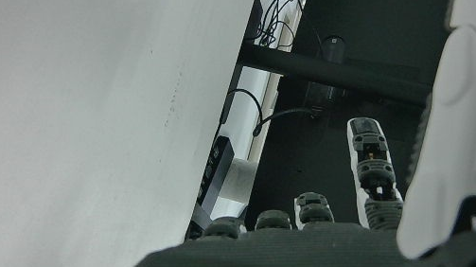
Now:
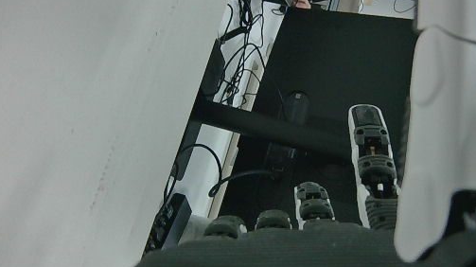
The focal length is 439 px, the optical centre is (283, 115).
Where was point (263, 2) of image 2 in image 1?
out of view
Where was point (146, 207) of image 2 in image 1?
[205, 135]
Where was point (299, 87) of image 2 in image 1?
[335, 32]
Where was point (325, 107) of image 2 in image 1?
[360, 50]
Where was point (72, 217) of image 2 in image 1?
[152, 131]
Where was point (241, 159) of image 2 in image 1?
[282, 99]
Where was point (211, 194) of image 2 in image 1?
[255, 134]
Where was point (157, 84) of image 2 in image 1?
[214, 19]
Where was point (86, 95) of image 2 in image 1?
[162, 21]
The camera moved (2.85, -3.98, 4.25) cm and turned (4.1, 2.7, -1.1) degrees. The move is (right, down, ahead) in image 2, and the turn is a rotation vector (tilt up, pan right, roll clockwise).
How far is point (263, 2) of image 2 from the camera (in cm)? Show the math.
Match in image 1: out of view, so can't triangulate
Depth by eye ≈ 98.4 cm
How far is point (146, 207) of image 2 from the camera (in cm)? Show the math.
Match in image 1: (205, 135)
Lens distortion: small
Without the rotation = (205, 135) rotated by (-4.1, -2.7, 1.1) degrees = (182, 165)
Shift in y = 165 - 207 = -42 px
Pixels from centre = 165 - 115 = 50 px
Depth = (focal length * move down - pixels from centre * move ahead) / shift = (439 * (-3.98) - 50 * 4.25) / (-42) = (-1747.22 - 212.5) / (-42) = -1959.72 / (-42) = 46.7 cm
